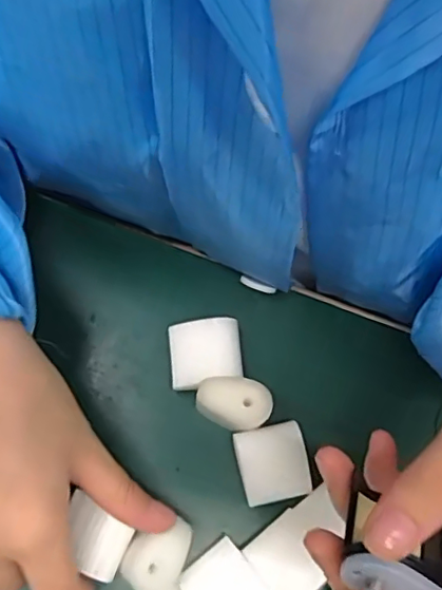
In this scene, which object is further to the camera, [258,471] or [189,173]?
[258,471]

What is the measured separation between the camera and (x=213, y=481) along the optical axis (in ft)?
0.99

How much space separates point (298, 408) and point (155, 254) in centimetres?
11.8

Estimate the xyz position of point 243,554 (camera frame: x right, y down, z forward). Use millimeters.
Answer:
(11, 125, 280)

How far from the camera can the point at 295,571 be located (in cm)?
27.6

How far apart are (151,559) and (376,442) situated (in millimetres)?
115

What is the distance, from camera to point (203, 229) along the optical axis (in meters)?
0.28

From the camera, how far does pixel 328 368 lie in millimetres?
325

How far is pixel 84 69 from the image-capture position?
0.689 feet

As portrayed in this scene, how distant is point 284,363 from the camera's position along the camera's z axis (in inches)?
12.67

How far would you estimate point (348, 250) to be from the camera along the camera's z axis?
273 millimetres

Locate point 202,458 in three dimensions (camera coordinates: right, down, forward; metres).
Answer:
(-0.010, 0.085, 0.305)

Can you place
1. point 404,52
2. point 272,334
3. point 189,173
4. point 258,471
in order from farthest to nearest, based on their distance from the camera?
point 272,334 → point 258,471 → point 189,173 → point 404,52

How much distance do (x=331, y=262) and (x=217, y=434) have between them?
4.10 inches

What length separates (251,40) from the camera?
6.55 inches

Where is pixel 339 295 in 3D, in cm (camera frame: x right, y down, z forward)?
(6.4, 0.1, 33.4)

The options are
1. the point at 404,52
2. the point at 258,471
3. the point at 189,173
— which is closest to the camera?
the point at 404,52

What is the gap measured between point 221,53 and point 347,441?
0.21m

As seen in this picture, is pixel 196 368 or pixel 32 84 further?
pixel 196 368

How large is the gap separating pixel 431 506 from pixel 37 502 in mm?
140

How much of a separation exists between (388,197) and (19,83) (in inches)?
5.49

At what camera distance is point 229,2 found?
0.16 metres

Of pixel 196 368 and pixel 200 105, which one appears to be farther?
pixel 196 368
